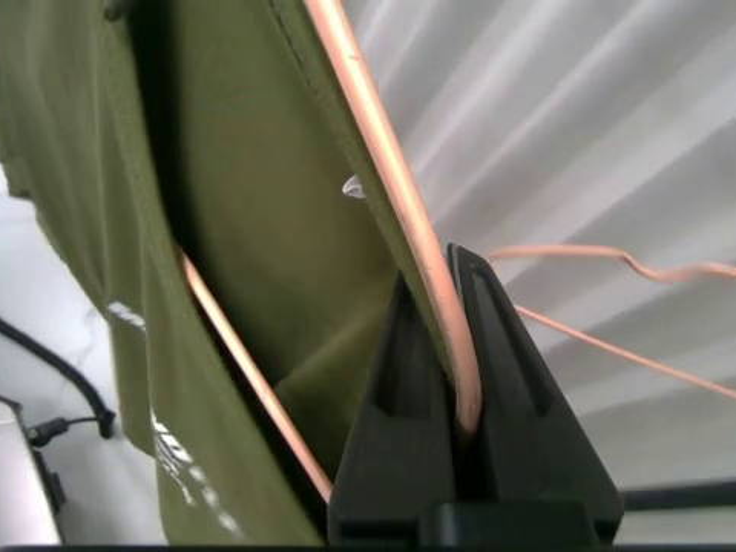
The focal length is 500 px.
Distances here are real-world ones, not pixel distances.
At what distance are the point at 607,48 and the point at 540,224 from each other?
411 mm

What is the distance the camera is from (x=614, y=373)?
1057mm

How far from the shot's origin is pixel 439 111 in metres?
1.363

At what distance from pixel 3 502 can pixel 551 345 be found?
103.6 centimetres

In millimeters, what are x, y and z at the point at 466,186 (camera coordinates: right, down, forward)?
(265, -240, 1318)

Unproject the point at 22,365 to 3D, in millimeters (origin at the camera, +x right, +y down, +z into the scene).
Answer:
(-664, 173, 989)

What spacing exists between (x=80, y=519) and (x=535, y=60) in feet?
4.170

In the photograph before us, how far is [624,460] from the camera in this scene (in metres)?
1.067

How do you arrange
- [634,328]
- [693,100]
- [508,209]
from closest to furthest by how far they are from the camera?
[693,100] < [634,328] < [508,209]

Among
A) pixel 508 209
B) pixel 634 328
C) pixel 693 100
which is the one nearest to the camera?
pixel 693 100

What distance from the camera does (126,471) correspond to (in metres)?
0.979

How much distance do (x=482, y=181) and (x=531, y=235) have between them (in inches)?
7.28

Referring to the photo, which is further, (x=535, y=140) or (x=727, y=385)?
(x=535, y=140)

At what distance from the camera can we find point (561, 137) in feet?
3.428

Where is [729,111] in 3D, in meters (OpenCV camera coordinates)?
(0.589, -0.269, 0.768)

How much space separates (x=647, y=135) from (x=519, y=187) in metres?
0.334

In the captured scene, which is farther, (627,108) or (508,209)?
(508,209)

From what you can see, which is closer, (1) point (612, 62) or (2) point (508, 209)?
(1) point (612, 62)

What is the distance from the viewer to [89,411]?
0.992 metres

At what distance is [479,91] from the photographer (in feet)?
3.960

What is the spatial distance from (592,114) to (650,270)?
0.334m

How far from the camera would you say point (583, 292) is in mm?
1082

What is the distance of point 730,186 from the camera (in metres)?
0.796
